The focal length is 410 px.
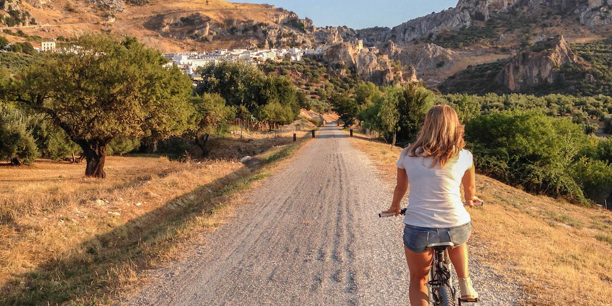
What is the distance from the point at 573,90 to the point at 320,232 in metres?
85.7

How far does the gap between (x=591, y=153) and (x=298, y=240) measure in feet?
130

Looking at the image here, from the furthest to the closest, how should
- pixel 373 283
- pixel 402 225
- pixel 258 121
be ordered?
pixel 258 121 > pixel 402 225 > pixel 373 283

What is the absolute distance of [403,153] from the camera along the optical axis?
3255 millimetres

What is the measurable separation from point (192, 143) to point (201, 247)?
3739cm

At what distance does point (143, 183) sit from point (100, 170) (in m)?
7.34

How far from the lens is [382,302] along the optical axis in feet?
15.3

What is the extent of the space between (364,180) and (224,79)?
42.7m

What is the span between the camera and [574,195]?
27215 millimetres

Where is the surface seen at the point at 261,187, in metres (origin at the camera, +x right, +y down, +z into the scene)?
(-1.55, 1.20, 14.12)

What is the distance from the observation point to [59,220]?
10200 millimetres

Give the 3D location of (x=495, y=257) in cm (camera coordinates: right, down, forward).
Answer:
(295, 164, 639)

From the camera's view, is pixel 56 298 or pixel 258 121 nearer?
pixel 56 298

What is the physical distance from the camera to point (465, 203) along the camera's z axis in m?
3.59

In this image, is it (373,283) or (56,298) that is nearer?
(373,283)

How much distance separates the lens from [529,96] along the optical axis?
73949 mm

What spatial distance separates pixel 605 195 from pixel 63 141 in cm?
4181

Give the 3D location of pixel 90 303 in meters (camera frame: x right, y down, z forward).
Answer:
(-2.60, 1.82, 4.89)

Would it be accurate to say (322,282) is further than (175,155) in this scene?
No

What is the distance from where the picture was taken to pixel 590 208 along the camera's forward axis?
970 inches

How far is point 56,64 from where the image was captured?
18960mm

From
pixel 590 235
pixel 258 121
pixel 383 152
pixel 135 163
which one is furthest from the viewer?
pixel 258 121

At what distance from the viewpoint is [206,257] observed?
6689 millimetres
